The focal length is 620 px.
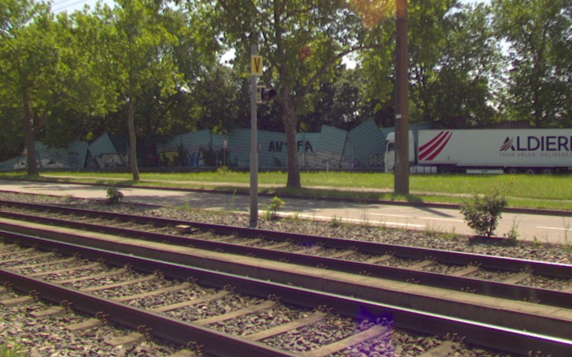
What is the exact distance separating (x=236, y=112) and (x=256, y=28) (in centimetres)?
3423

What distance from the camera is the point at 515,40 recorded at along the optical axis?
51.0 m

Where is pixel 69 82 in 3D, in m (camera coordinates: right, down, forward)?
(-14.07, -6.10, 40.33)

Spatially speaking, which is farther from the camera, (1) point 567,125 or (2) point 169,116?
(2) point 169,116

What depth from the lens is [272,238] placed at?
10.6 m

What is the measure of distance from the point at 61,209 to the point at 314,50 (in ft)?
53.0

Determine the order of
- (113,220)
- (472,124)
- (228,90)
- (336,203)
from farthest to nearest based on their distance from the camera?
(228,90) > (472,124) > (336,203) > (113,220)

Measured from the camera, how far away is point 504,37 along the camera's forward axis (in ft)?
180

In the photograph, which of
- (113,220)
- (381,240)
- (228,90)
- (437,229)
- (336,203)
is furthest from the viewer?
(228,90)

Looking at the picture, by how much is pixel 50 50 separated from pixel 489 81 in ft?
132

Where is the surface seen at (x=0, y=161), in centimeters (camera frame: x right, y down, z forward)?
(-3515, -216, 7709)

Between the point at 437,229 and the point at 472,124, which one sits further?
the point at 472,124

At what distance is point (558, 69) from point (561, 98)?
24.6 feet

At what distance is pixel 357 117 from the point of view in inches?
2536

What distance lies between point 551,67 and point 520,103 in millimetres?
4224

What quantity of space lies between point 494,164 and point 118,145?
39.6 metres

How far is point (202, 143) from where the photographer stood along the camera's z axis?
2533 inches

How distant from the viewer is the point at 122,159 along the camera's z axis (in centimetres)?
6782

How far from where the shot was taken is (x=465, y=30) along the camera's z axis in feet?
189

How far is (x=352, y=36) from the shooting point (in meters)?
25.3

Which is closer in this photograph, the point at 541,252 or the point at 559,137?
the point at 541,252

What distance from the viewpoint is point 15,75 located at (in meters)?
43.5

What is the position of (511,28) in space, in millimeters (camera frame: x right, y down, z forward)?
(19446, -12551, 52121)
